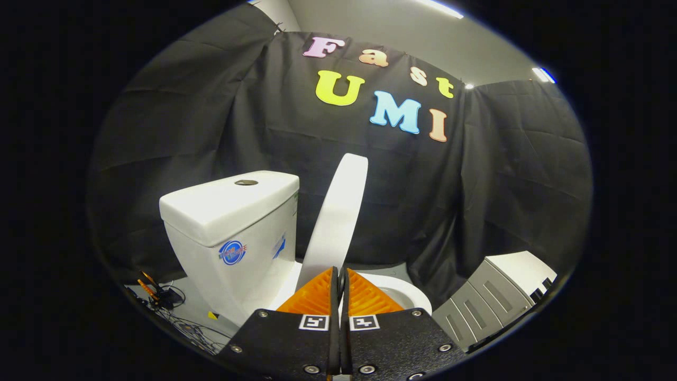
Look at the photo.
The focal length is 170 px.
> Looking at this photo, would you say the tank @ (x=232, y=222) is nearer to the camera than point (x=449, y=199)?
yes
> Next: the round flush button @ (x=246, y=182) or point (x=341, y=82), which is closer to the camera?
The round flush button @ (x=246, y=182) is closer to the camera.
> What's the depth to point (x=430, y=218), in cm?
Roughly 114.5 centimeters from the viewpoint.
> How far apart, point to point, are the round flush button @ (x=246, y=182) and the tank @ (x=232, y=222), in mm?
Around 128 millimeters.
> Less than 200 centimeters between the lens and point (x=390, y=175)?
yes
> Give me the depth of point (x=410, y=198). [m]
Close to 1.093 meters.
